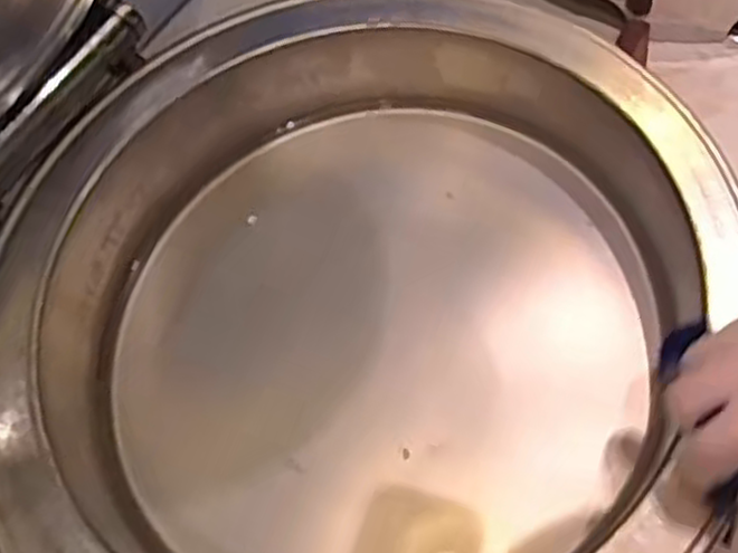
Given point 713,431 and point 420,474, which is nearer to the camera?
point 713,431

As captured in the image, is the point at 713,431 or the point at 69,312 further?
the point at 69,312

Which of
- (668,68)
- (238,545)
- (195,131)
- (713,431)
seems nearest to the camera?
(713,431)

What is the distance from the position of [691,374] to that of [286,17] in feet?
1.140

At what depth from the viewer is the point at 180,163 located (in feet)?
1.910

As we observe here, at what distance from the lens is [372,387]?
533 millimetres

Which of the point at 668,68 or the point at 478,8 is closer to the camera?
the point at 478,8

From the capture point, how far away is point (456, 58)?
0.561 metres

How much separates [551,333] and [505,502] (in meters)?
0.106

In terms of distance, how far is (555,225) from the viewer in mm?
556

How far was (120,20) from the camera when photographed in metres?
0.536

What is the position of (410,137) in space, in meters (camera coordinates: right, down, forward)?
(0.032, -0.104, 0.603)

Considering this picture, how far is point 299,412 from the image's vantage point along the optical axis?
1.734ft

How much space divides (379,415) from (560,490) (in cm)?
11.8

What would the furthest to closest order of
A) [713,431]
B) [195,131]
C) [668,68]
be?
[668,68] > [195,131] > [713,431]

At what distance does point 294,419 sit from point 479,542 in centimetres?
13.1

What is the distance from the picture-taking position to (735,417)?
13.85 inches

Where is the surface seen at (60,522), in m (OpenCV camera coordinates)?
(-0.136, 0.109, 0.431)

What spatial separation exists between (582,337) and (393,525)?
15.9 cm

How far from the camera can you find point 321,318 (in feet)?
1.813

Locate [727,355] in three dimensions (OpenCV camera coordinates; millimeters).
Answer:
(167, 38, 368)

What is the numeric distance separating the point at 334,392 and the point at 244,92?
0.209 meters

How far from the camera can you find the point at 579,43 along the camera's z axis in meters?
0.511
